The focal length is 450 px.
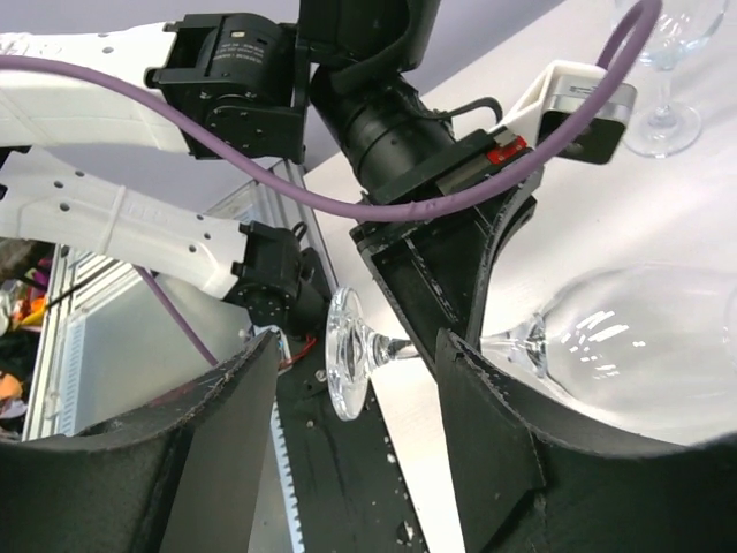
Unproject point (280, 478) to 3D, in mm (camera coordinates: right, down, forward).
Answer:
(-93, 210, 476)

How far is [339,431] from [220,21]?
376 mm

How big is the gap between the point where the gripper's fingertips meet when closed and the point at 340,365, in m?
0.070

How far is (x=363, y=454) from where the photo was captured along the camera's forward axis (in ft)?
1.464

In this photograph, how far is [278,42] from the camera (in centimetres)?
25.3

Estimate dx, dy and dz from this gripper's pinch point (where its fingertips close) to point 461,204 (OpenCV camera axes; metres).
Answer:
(0.045, -0.054, 0.053)

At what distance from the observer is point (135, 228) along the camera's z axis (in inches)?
15.25

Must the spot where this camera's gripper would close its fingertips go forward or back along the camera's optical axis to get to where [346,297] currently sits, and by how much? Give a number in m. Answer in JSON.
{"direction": "forward", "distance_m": 0.077}

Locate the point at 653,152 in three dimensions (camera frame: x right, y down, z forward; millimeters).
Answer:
(287, -128, 450)

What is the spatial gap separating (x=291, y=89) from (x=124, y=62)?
98mm

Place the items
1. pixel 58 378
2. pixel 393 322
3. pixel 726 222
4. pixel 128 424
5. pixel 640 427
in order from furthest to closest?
pixel 58 378 → pixel 393 322 → pixel 726 222 → pixel 640 427 → pixel 128 424

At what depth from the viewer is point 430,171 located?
22.4 centimetres

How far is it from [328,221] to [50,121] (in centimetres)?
38.1

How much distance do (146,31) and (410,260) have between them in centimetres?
21.3

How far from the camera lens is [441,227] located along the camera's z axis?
0.743 feet

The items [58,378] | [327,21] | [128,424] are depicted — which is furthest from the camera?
[58,378]

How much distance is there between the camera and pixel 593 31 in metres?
0.560

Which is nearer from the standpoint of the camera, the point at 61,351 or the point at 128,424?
the point at 128,424

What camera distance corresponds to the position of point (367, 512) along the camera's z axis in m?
0.418

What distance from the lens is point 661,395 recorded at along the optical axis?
0.371 meters

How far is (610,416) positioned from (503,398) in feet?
1.176

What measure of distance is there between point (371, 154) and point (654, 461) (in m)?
0.225

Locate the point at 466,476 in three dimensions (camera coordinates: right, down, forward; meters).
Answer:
(0.023, 0.046, 0.106)

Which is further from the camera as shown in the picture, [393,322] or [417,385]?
[393,322]

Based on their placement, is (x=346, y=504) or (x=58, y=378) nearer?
(x=346, y=504)

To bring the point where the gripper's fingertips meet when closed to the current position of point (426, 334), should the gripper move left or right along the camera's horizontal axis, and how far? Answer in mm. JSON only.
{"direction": "right", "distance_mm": 32}

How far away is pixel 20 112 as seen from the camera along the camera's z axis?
0.269 metres
